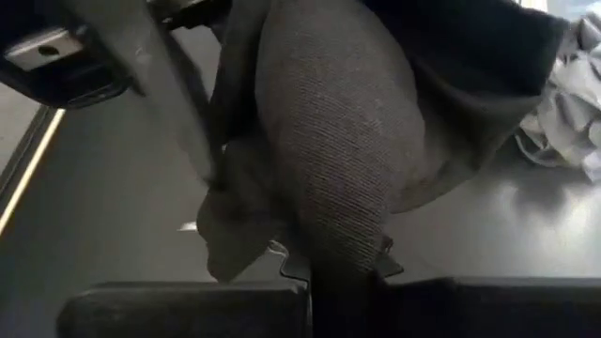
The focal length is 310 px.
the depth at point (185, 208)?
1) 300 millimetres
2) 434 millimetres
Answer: 1
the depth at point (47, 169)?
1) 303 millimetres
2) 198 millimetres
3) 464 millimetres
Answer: 1
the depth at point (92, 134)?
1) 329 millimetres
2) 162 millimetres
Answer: 1
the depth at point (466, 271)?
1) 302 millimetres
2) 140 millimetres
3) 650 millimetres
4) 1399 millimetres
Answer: 1
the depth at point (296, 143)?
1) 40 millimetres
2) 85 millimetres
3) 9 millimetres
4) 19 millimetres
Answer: 2
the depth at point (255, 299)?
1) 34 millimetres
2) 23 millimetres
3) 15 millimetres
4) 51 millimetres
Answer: 1
